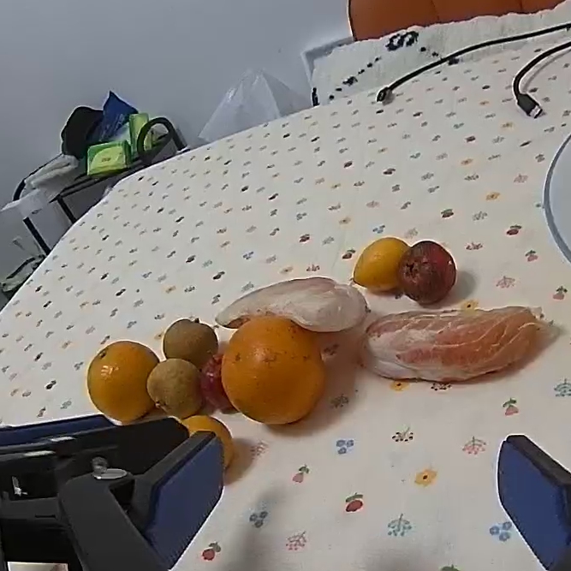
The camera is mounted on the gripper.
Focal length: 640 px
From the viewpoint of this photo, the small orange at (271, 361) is 24.0 cm away.
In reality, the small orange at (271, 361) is 4.1 cm wide.
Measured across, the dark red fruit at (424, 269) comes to 2.5 cm.
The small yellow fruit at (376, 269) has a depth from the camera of 29.3 cm.
